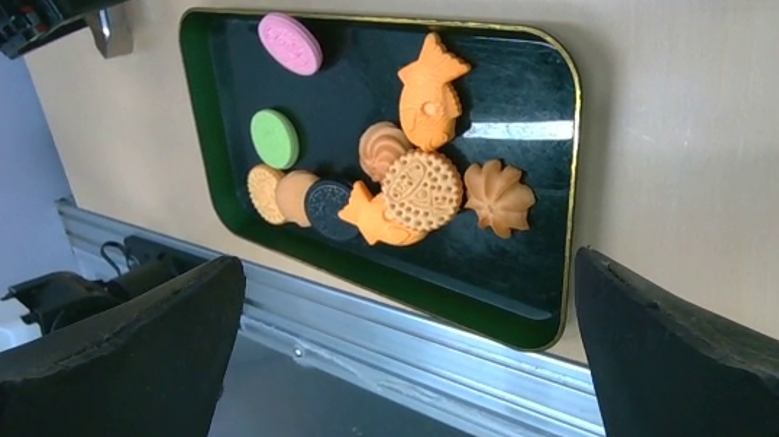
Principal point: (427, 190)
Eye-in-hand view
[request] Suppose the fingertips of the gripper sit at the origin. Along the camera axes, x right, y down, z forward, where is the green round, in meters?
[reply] (-0.104, -0.058, 0.262)
